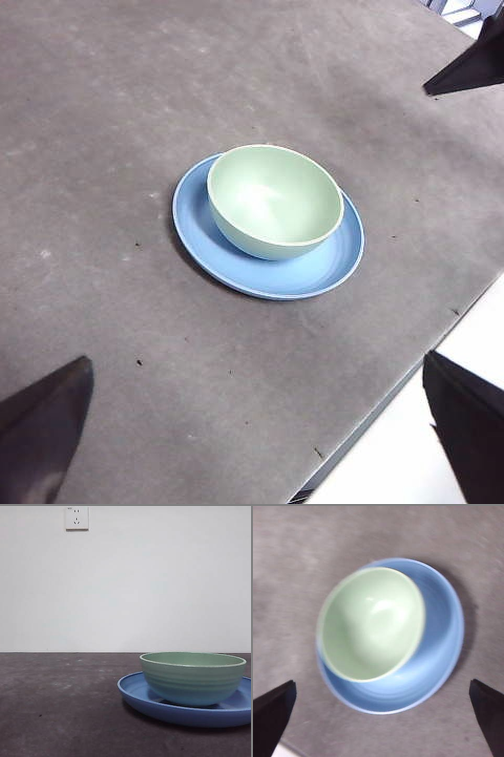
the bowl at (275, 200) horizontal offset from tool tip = 0.016 m to the right
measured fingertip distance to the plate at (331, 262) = 0.368 m
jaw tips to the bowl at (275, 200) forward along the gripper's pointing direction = 0.400 m
